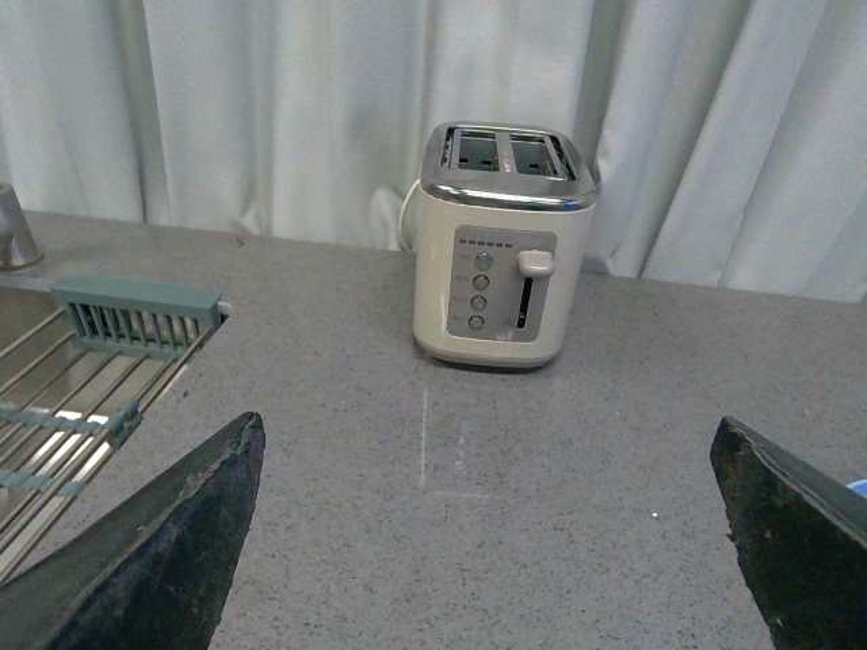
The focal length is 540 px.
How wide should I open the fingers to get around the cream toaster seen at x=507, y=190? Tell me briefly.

14.6cm

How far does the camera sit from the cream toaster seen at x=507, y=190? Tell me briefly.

Maybe 43.3cm.

